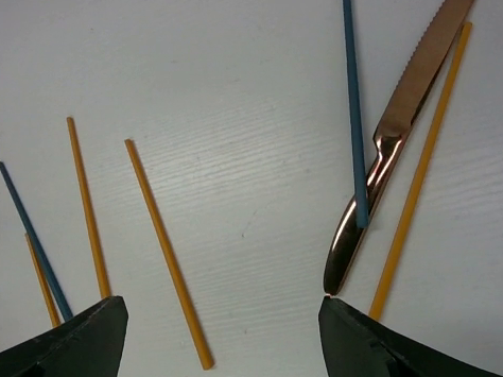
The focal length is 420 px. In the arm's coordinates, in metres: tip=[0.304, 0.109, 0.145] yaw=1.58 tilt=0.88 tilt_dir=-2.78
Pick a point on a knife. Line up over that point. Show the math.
Knife: at (413, 87)
Spot straight below the gripper: (306, 268)
Gap right in the image: about 0.064 m
Gap up in the image: about 0.110 m
Image right, in the arm's axes = (cos(yaw), sin(yaw)) = (cos(1.58), sin(1.58)) = (-0.009, 1.000)
Image up, in the arm's axes = (-sin(yaw), cos(yaw)) = (-1.000, -0.009)
Move = gap right * image right + gap up * image up = 0.064 * (-0.009, 1.000) + 0.110 * (-1.000, -0.009) = (-0.111, 0.063) m
Target = tip + move = (0.304, 0.109) + (-0.111, 0.063) = (0.193, 0.172) m
Length of the move = sqrt((-0.111)^2 + 0.063^2) = 0.128 m
Lined up already (within 0.02 m)? 0.128 >= 0.02, so no
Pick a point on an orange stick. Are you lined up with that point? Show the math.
Orange stick: at (185, 297)
Spot straight below the gripper: (306, 268)
Gap right in the image: about -0.090 m
Gap up in the image: about -0.024 m
Image right, in the arm's axes = (cos(yaw), sin(yaw)) = (cos(1.58), sin(1.58)) = (-0.009, 1.000)
Image up, in the arm's axes = (-sin(yaw), cos(yaw)) = (-1.000, -0.009)
Move = gap right * image right + gap up * image up = -0.090 * (-0.009, 1.000) + (-0.024) * (-1.000, -0.009) = (0.025, -0.090) m
Target = tip + move = (0.304, 0.109) + (0.025, -0.090) = (0.329, 0.019) m
Length of the move = sqrt(0.025^2 + (-0.090)^2) = 0.093 m
Lined up (within 0.02 m)? 0.093 >= 0.02, so no
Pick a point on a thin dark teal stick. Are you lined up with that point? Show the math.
Thin dark teal stick: at (52, 281)
Spot straight below the gripper: (306, 268)
Gap right in the image: about -0.221 m
Gap up in the image: about -0.018 m
Image right, in the arm's axes = (cos(yaw), sin(yaw)) = (cos(1.58), sin(1.58)) = (-0.009, 1.000)
Image up, in the arm's axes = (-sin(yaw), cos(yaw)) = (-1.000, -0.009)
Move = gap right * image right + gap up * image up = -0.221 * (-0.009, 1.000) + (-0.018) * (-1.000, -0.009) = (0.020, -0.221) m
Target = tip + move = (0.304, 0.109) + (0.020, -0.221) = (0.324, -0.112) m
Length of the move = sqrt(0.020^2 + (-0.221)^2) = 0.222 m
Lined up (within 0.02 m)? 0.222 >= 0.02, so no
